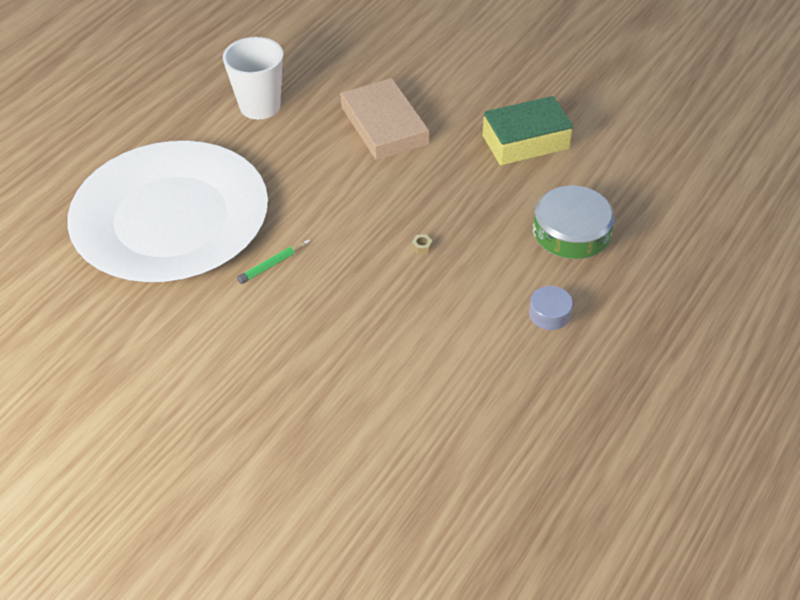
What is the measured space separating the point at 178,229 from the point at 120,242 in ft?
0.21

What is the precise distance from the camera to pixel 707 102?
1.29m

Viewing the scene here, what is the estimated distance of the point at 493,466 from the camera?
3.170 feet

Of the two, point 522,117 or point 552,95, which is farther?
point 552,95

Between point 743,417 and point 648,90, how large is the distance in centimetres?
48.6

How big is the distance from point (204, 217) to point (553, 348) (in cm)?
41.3

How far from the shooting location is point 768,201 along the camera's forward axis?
46.58 inches

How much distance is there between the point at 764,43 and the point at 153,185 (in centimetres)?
79.9

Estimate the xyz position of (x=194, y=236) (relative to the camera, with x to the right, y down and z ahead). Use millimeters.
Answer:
(-225, -69, 1152)

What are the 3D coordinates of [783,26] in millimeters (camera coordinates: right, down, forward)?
(507, -361, 1393)

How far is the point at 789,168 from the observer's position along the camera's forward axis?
1217 mm

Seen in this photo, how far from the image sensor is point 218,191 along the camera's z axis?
119.7cm

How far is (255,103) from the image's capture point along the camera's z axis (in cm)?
125.9

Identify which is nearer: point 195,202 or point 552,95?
point 195,202

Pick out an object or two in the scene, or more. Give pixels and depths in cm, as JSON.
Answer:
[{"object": "nut", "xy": [422, 240], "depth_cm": 114.4}, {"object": "plate", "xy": [167, 211], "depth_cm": 117.7}]

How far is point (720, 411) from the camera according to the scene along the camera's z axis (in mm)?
1002

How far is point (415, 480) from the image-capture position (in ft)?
3.14

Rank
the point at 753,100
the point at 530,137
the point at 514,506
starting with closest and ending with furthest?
the point at 514,506 → the point at 530,137 → the point at 753,100
